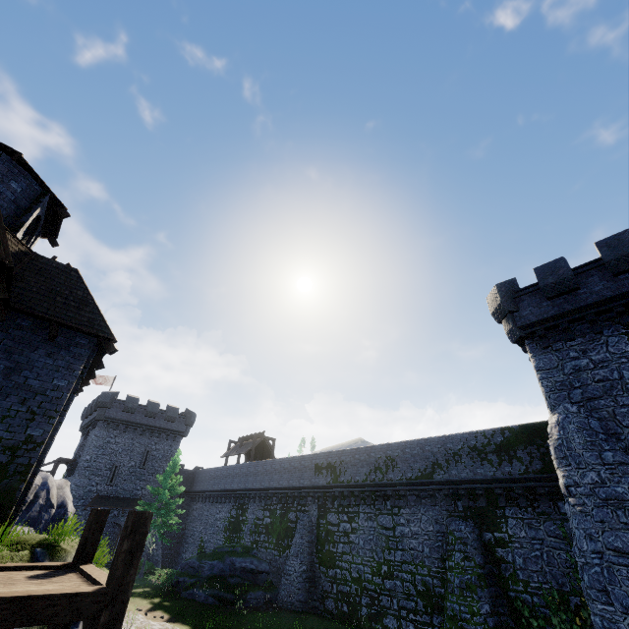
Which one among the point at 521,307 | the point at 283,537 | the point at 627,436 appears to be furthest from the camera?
the point at 283,537

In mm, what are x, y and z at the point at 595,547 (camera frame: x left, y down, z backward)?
(-9772, 8129, -10953)

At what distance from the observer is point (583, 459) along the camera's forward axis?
12266 millimetres

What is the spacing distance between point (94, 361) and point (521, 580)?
21.2m

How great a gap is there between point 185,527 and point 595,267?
4885 cm

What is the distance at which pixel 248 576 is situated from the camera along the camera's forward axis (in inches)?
941

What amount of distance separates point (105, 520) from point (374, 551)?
63.3 feet

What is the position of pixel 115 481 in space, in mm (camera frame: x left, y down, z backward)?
(22445, 18787, -35469)

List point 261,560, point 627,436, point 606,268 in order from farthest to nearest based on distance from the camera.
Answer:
point 261,560 > point 606,268 > point 627,436

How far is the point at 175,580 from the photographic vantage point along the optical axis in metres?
24.0

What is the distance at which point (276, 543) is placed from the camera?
90.0 feet

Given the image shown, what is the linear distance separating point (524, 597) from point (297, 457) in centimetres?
1843

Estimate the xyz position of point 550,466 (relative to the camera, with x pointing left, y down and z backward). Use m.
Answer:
(-11.57, 7.43, -15.40)

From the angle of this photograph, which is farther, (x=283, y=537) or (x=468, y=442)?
(x=283, y=537)

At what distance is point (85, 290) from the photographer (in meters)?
12.1

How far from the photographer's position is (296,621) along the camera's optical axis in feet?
60.2

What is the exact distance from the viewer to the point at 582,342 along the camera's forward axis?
1430cm

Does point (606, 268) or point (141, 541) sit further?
point (606, 268)

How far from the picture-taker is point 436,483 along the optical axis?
1908cm

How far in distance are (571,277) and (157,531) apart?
38388 millimetres

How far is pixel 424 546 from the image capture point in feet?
61.1

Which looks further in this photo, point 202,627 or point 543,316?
point 202,627

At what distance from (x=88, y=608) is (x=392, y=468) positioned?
2005 cm
